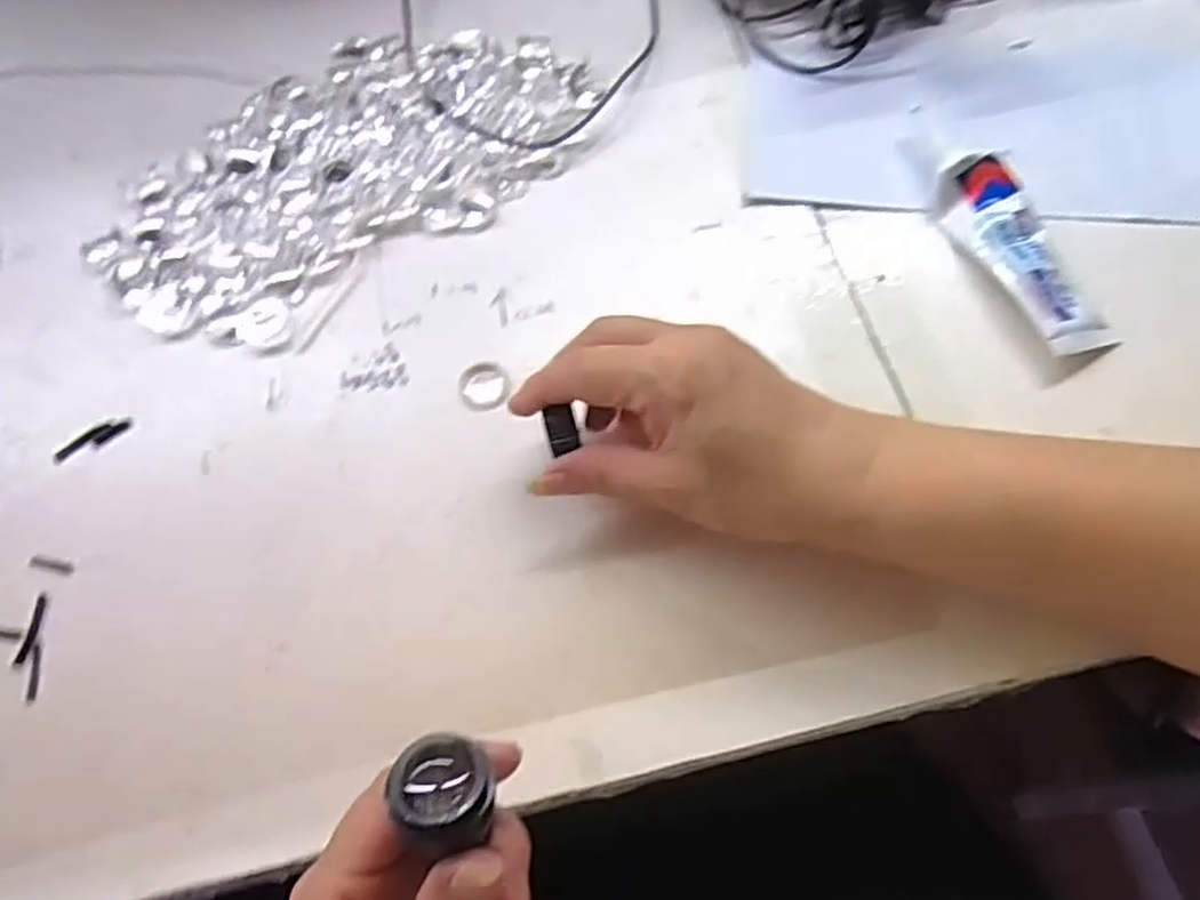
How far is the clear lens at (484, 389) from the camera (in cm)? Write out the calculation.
Opposite edges: (457, 386), (510, 386)
Actual span ≈ 2.4 cm
Span in pixels = 510 - 457 = 53 px
Focal length ≈ 810 px
Distance = focal length * actual span / span in pixels = 810 * 2.4 / 53 = 36.7 cm
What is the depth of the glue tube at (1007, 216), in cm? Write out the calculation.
Opposite edges: (909, 117), (1119, 344)
Actual span ≈ 14.4 cm
Span in pixels = sqrt((1119 - 909)^2 + (344 - 117)^2) = 309 px
Distance = focal length * actual span / span in pixels = 810 * 14.4 / 309 = 37.7 cm
